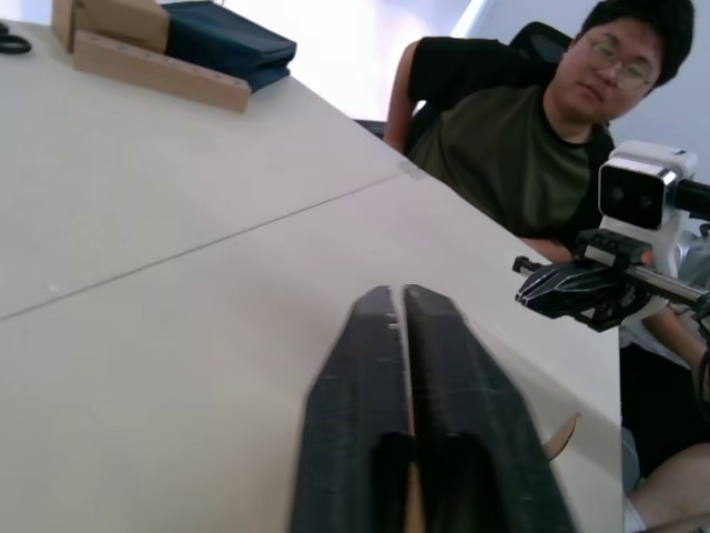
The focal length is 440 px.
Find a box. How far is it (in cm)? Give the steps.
Pixel: (139, 22)
Endpoints: (52, 26), (168, 26)
Span in pixels = 168 - 52 = 116 px
True span ≈ 11.9 cm
Distance = focal length · true span / span in pixels = 440 · 11.9 / 116 = 45.1 cm
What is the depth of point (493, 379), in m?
0.065
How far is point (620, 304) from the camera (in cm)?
27.4
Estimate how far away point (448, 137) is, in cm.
91.0
